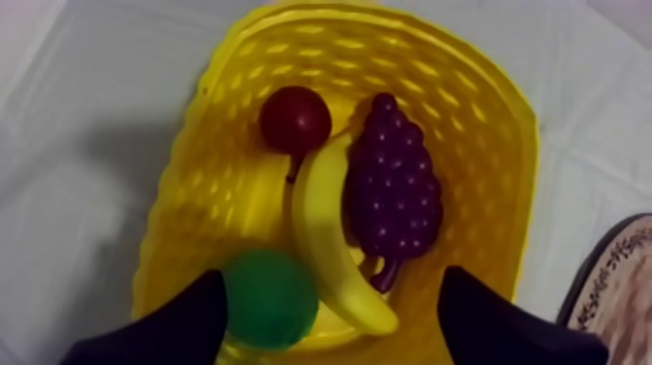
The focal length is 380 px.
**Question:** Range to the spot at pixel (14, 196)? Use inches.
**Answer:** Approximately 10.7 inches.

**Question:** Is the spot at pixel (146, 74) more remote from the camera than the spot at pixel (351, 282)?
**Answer:** yes

**Question:** What's the range from the camera to the spot at pixel (237, 224)? Use inches.
**Answer:** 10.6 inches.

**Question:** Please tell me the depth of the spot at pixel (246, 225) as seen from the camera. Use inches.
**Answer:** Close to 10.9 inches.

**Question:** Which has the larger depth value, the spot at pixel (449, 46) or the spot at pixel (65, 202)?
**Answer:** Probably the spot at pixel (65, 202).

